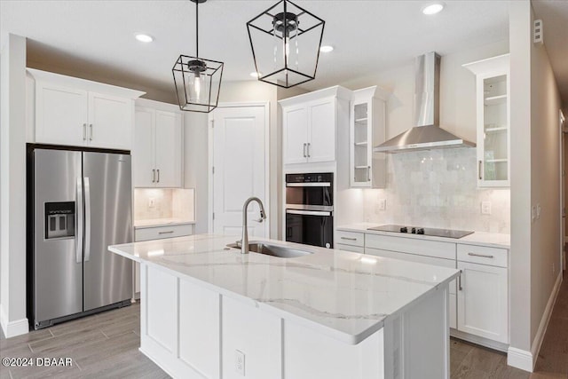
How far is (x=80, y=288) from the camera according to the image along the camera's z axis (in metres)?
3.46

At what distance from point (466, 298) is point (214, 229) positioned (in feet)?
9.33

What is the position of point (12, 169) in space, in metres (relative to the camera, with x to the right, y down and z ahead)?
(-2.37, -0.18, 3.04)

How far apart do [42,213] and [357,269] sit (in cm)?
296

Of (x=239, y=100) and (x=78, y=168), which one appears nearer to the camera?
(x=78, y=168)

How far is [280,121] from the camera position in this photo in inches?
167

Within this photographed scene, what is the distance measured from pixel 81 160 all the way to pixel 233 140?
1.66m

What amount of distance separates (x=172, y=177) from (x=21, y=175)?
5.45 feet

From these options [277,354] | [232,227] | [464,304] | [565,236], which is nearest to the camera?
[277,354]

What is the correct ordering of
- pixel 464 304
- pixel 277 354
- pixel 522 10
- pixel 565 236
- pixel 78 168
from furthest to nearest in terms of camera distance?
pixel 565 236, pixel 78 168, pixel 464 304, pixel 522 10, pixel 277 354

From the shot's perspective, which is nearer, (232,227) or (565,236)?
(232,227)

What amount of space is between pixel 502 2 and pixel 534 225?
1630mm

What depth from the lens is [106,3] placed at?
2.50m

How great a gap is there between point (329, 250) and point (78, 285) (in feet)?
8.71

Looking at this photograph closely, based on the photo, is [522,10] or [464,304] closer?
[522,10]

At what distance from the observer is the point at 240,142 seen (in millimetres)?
4297

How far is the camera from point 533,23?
253 centimetres

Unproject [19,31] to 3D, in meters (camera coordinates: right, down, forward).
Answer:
(-2.23, -1.33, 2.94)

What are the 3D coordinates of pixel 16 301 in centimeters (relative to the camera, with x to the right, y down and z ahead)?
(-237, 99, 308)

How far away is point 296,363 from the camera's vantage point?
1587 mm

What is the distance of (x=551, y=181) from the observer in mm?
3740

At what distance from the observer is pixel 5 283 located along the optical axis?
125 inches

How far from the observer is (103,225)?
363cm
